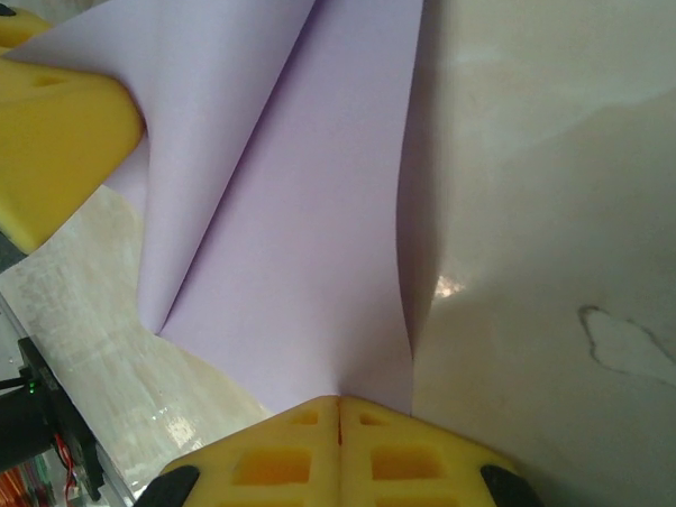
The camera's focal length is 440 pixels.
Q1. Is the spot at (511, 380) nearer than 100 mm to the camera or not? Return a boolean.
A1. True

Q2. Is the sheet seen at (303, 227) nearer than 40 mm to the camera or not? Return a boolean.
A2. False

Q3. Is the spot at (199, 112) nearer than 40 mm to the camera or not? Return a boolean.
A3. False

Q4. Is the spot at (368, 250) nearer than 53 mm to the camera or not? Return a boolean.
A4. False

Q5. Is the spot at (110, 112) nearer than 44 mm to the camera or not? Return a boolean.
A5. False

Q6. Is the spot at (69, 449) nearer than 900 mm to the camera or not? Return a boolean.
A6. True

